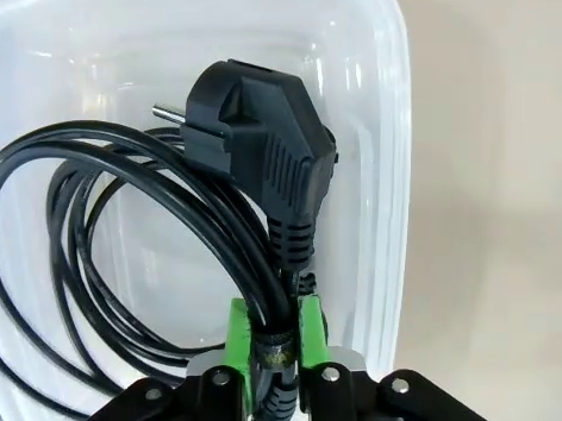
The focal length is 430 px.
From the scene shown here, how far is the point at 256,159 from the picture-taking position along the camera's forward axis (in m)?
0.12

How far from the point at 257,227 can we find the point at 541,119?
0.22 meters

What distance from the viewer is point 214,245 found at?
0.13 meters

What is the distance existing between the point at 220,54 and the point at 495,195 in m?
0.20

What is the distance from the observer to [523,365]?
29.7 cm

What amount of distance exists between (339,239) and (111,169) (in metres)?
0.16

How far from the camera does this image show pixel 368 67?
14.1 cm

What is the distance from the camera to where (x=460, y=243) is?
0.27 m

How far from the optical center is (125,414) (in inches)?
3.46

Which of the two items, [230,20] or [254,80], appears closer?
[254,80]

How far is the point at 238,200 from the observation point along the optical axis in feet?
0.43

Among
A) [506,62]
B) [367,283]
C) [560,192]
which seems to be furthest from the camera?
[560,192]

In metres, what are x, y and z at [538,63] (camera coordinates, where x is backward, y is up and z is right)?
(-0.233, 0.094, 0.166)

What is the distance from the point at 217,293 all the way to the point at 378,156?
172mm

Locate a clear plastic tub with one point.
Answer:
(173, 33)

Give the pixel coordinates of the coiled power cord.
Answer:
[289,242]

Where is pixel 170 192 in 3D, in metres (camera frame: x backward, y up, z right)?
(-0.125, 0.005, -0.032)

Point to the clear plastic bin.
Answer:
(368, 92)

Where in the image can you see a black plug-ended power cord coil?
(256,145)

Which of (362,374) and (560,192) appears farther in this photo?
(560,192)

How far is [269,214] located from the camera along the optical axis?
125mm
